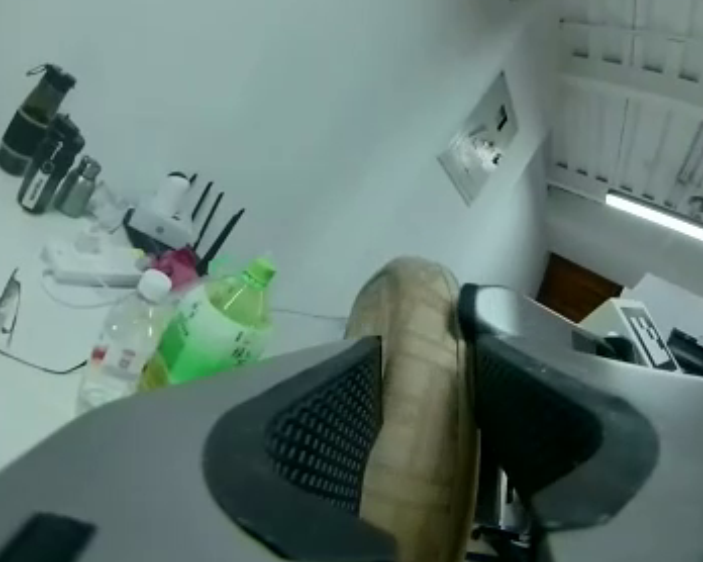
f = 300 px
### For this image, determine the depth of the spot at pixel (304,122). Report lengths in cm. No need to be exact.
101

### The spot at pixel (314,269) nearer to the lens than the spot at pixel (542,231)?
Yep

### Depth-wise, which is further back, the spot at pixel (243,279) or the spot at pixel (536,211)?
spot at pixel (536,211)

### If I'm looking through this camera, how far away is the spot at pixel (394,102) in cm? No need to be exact.
114

### How far away does the spot at pixel (441,29) sit from the point where this was shot in cm? No need to be exact.
103

### The spot at pixel (441,29) from the spot at pixel (314,269), distance in cm? No need to be exact.
123

